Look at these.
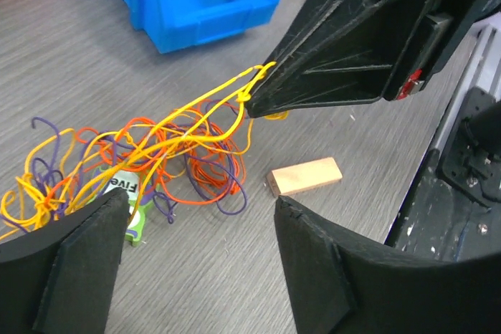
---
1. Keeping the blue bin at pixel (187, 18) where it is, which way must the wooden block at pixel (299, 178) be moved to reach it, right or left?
left
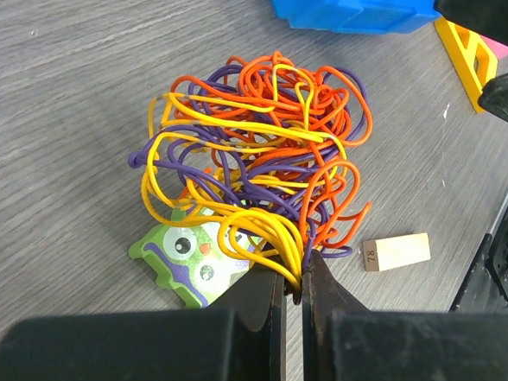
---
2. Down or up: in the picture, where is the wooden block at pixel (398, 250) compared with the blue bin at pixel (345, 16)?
down
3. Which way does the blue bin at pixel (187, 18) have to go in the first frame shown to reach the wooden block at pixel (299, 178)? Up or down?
down
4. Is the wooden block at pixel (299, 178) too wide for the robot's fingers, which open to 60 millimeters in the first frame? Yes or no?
No.
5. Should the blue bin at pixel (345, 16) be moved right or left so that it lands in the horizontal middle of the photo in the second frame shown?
left
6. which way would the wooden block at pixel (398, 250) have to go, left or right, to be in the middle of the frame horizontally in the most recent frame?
left
